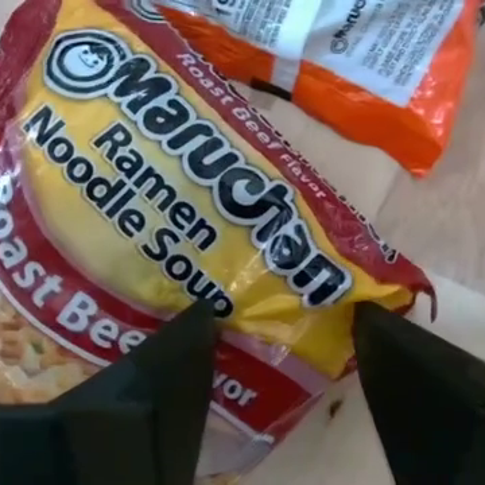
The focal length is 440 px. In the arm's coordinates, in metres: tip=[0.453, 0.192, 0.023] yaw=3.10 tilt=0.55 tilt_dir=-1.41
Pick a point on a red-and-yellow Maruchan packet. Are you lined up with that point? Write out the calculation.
Red-and-yellow Maruchan packet: pixel (173, 229)
Where the gripper would land: (287, 321)
Offset right in the image ≈ -0.023 m
Offset up in the image ≈ 0.018 m
Image right, in the arm's axes = (cos(yaw), sin(yaw)) = (cos(3.10), sin(3.10)) = (-0.999, 0.042)
Image up, in the arm's axes = (-sin(yaw), cos(yaw)) = (-0.042, -0.999)
Move = offset right × image right + offset up × image up = -0.023 × (-0.999, 0.042) + 0.018 × (-0.042, -0.999) = (0.022, -0.019) m
New position = tip + move = (0.453, 0.192) + (0.022, -0.019) = (0.475, 0.173) m
Length of the move = √(0.022² + (-0.019)²) = 0.029 m
Lined up (within 0.02 m)? 0.029 ≥ 0.02, so no
